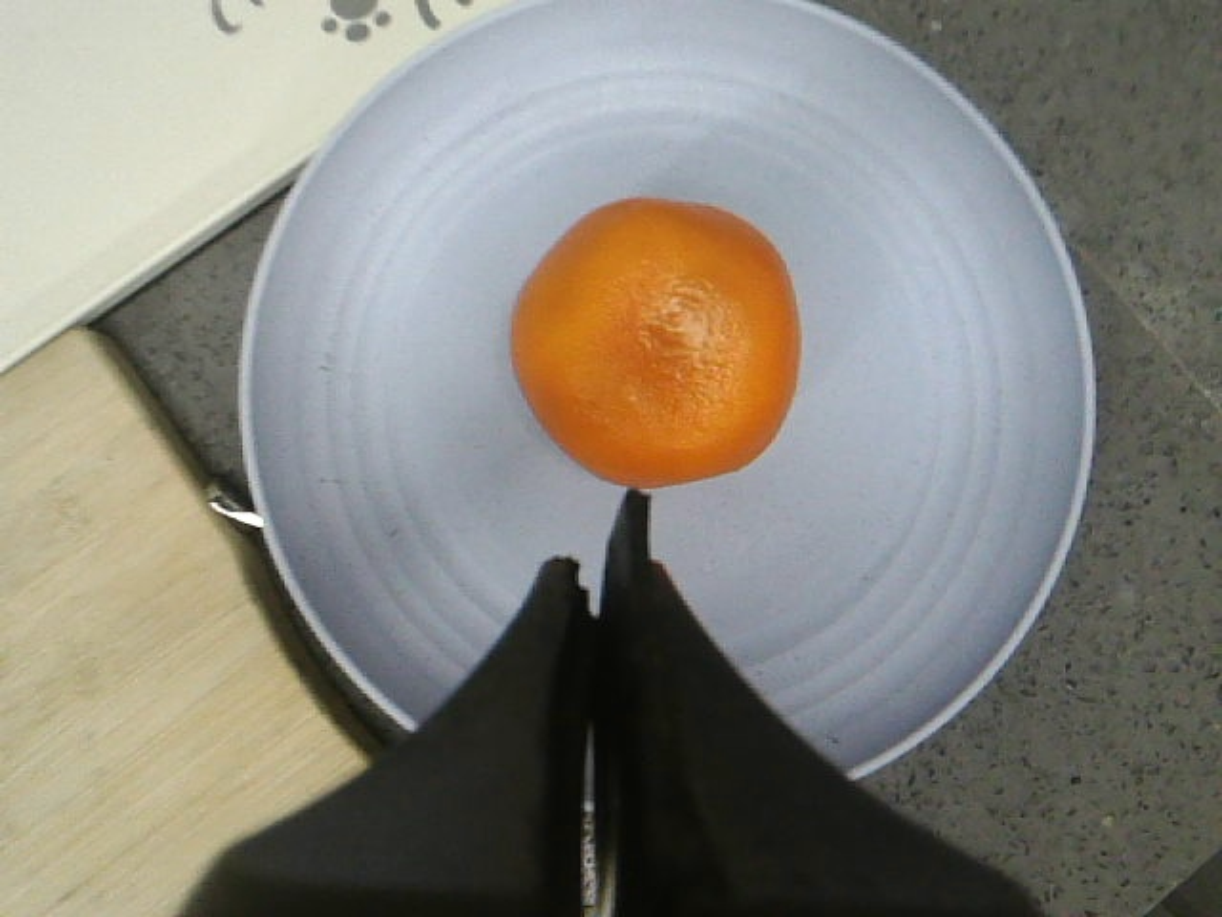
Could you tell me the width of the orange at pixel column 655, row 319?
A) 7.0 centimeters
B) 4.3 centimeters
A
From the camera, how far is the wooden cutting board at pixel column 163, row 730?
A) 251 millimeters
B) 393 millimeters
A
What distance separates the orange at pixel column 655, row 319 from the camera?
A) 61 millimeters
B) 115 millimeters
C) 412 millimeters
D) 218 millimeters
D
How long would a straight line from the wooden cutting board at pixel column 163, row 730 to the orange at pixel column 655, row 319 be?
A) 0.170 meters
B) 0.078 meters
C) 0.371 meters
A
